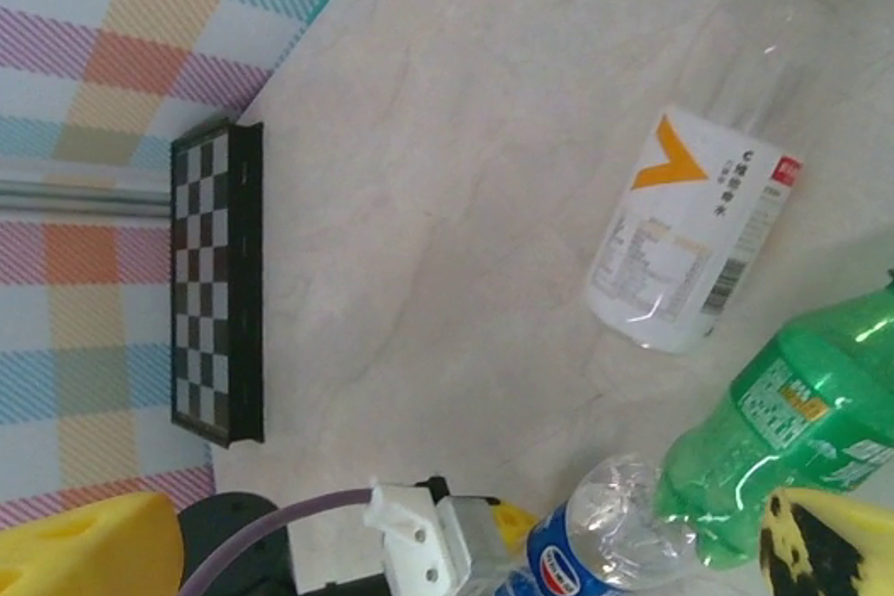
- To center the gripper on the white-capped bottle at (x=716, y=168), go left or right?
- Right.
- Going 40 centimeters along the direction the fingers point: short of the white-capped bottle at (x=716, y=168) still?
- No.
